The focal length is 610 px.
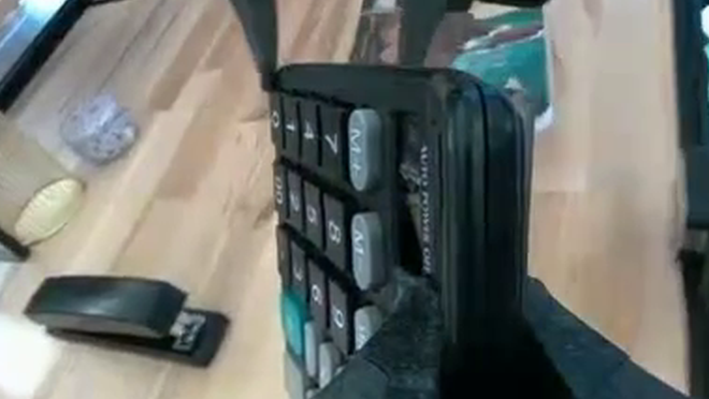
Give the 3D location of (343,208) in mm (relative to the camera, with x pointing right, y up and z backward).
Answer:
(-2, -2, -137)

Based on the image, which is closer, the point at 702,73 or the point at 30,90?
the point at 702,73

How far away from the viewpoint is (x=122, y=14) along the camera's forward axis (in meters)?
0.795

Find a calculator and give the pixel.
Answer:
[354,220]

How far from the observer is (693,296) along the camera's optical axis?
0.300 m

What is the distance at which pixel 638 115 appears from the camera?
0.382m

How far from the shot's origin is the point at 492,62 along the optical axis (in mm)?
408

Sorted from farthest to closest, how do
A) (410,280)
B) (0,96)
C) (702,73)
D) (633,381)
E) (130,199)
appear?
(0,96) > (130,199) > (702,73) > (410,280) > (633,381)

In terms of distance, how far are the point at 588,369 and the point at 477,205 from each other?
2.3cm

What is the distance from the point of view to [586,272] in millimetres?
332

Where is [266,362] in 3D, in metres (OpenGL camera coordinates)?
(-0.054, -0.102, -0.384)

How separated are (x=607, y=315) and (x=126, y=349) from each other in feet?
1.057

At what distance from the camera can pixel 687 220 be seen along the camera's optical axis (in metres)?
0.276

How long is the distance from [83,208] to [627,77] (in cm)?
46.9

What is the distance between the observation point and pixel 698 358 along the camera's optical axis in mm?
282

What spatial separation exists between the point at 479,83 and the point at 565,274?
28.5 centimetres

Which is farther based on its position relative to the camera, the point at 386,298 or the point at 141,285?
the point at 141,285

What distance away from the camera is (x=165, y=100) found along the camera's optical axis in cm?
62.3
